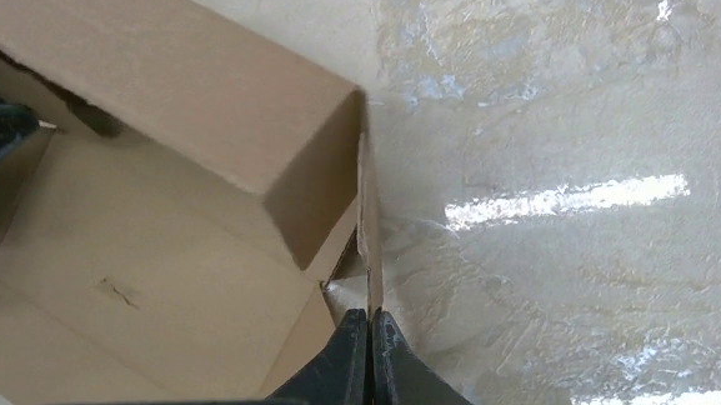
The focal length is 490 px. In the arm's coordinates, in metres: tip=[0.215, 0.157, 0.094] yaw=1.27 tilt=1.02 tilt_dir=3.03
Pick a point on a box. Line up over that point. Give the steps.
Box: pixel (160, 236)
Where the gripper would land: (424, 320)
Error right in the image ≈ -0.135 m
Error up in the image ≈ 0.043 m
Image right, in the arm's axes = (cos(yaw), sin(yaw)) = (cos(1.27), sin(1.27)) = (0.296, 0.955)
Image up, in the arm's axes = (-sin(yaw), cos(yaw)) = (-0.955, 0.296)
Move = error right × image right + error up × image up = -0.135 × (0.296, 0.955) + 0.043 × (-0.955, 0.296) = (-0.081, -0.116) m
New position = tip + move = (0.215, 0.157) + (-0.081, -0.116) = (0.134, 0.041) m
Length of the move = √((-0.081)² + (-0.116)²) = 0.141 m
Lined up before moving (within 0.02 m)? 0.141 ≥ 0.02, so no
